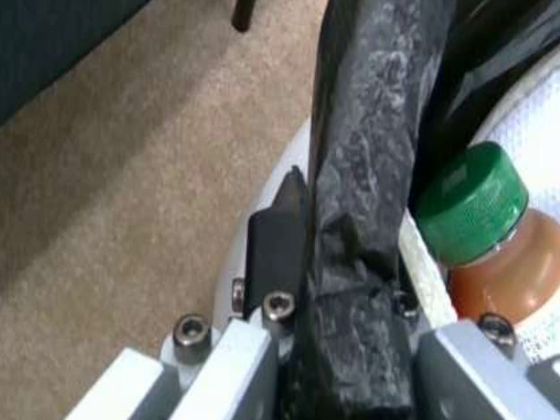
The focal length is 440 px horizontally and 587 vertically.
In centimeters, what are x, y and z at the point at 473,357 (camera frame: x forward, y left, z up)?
(8.4, -3.7, -2.1)

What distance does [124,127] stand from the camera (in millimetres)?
476

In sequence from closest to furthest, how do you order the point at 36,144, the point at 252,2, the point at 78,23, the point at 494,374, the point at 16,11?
the point at 494,374 < the point at 16,11 < the point at 78,23 < the point at 36,144 < the point at 252,2

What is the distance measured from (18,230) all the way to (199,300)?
0.177 m

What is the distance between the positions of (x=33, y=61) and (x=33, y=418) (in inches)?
9.27

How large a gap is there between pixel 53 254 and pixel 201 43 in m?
0.266

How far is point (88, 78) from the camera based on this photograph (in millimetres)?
482

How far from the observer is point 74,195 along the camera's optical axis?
432 mm

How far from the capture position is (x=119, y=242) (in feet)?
1.414

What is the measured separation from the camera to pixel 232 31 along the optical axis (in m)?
0.578

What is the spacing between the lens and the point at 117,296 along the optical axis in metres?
0.414

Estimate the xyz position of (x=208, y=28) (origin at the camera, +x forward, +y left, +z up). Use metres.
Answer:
(0.565, 0.094, 0.177)

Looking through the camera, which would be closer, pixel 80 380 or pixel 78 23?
pixel 78 23

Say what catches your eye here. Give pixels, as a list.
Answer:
- green-capped bottle [500,239]

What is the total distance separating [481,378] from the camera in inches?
3.10

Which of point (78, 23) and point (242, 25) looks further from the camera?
point (242, 25)

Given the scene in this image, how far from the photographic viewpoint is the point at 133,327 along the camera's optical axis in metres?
0.409

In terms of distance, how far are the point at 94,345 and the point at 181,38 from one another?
0.299 meters
